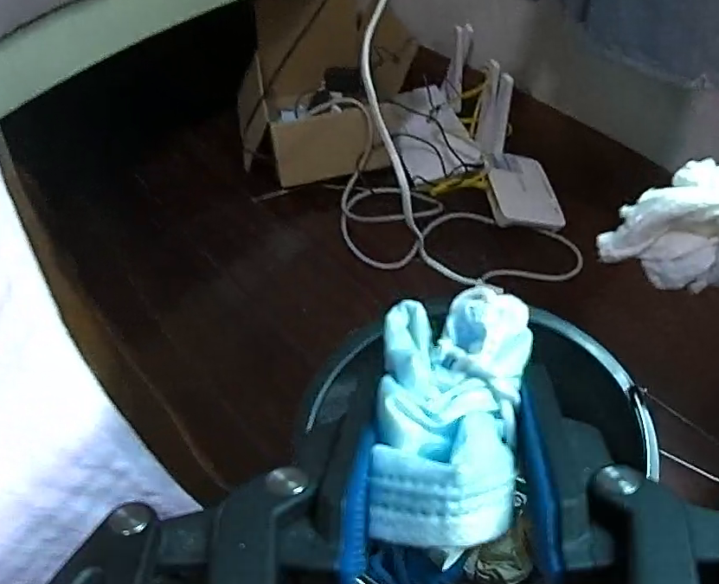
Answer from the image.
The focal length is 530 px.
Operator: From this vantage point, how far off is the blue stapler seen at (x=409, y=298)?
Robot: I can't find the blue stapler in this picture.
Operator: How far apart, point to point, are the surface at (x=263, y=277) and the surface at (x=671, y=457)?
Robot: Straight line: 57.8 centimeters.
Operator: depth from camera for the bin seen at (x=621, y=382)
Robot: 34.2 centimeters or so.
Operator: Locate a crumpled blue face mask with one point.
Robot: (x=446, y=437)
